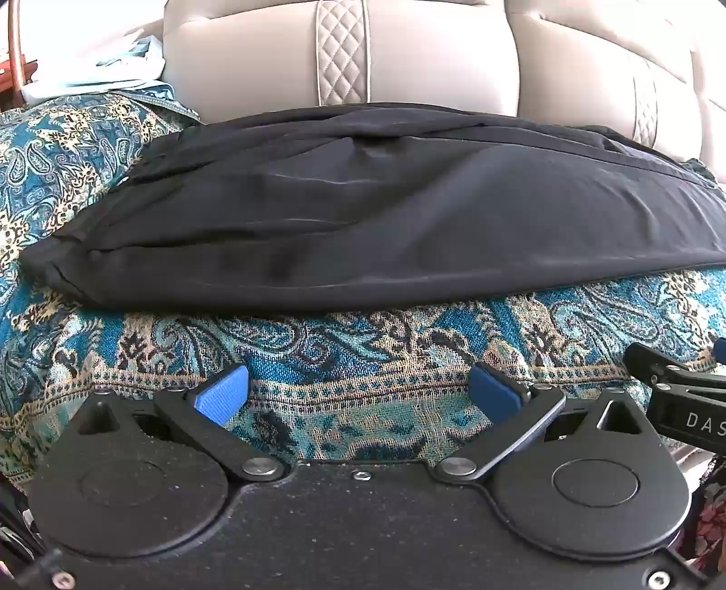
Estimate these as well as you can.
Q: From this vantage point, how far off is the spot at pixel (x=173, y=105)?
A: About 17.8 in.
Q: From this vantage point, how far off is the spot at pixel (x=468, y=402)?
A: About 5.6 in.
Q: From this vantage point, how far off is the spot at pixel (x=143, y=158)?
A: About 14.5 in.
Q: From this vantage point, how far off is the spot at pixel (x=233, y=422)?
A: About 5.3 in.
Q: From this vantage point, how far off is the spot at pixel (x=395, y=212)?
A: About 8.1 in.
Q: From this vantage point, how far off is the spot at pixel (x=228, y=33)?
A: About 17.7 in.
